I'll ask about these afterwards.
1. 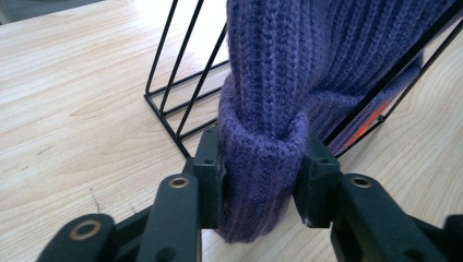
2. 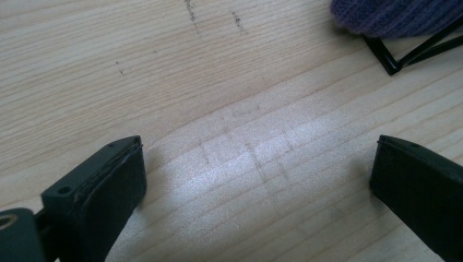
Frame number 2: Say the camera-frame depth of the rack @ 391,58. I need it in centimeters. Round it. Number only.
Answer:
11
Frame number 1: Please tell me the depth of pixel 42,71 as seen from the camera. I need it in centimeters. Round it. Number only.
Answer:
25
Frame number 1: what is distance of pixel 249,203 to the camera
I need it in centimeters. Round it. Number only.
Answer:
8
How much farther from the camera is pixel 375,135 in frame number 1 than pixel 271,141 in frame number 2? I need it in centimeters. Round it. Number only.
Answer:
13
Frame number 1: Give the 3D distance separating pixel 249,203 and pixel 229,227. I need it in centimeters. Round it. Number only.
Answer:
2
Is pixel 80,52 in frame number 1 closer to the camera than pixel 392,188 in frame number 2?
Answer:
Nope
